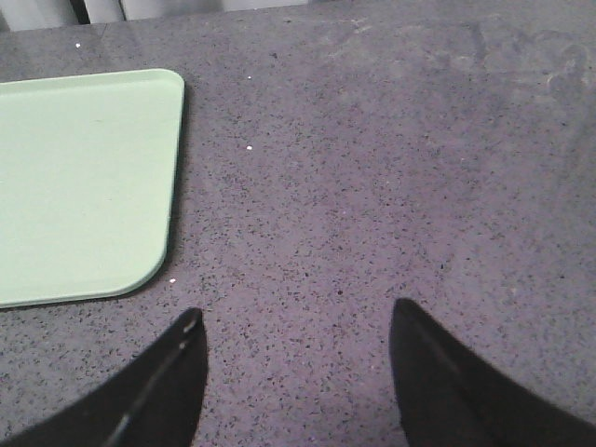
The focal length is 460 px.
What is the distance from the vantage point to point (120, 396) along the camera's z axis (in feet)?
0.247

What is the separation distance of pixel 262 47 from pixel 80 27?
23.8 cm

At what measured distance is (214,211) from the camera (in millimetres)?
364

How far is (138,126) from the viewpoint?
435mm

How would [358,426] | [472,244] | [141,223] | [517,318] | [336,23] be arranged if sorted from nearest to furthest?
[358,426] < [517,318] < [472,244] < [141,223] < [336,23]

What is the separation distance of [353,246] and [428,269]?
0.055 metres

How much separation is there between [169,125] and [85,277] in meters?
0.169

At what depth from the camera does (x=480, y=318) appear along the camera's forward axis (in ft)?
0.963

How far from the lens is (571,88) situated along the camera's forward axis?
1.442 feet

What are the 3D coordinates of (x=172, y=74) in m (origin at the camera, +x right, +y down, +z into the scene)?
(-0.125, -0.141, 0.470)

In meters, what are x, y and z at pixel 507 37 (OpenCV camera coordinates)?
(0.231, -0.191, 0.504)

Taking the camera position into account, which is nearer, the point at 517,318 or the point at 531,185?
the point at 517,318

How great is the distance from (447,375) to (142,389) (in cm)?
5.1

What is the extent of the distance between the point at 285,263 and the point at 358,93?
0.210m

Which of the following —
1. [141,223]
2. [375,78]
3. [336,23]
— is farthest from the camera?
[336,23]

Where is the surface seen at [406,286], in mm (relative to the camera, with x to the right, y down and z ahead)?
(75, 50, 311)

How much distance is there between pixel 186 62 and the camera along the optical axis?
0.508 meters

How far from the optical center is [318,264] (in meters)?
0.326

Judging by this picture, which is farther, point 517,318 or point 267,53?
point 267,53

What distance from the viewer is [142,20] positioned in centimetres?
57.7

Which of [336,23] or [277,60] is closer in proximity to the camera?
[277,60]

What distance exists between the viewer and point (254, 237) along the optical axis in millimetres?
346

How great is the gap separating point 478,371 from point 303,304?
0.231 m
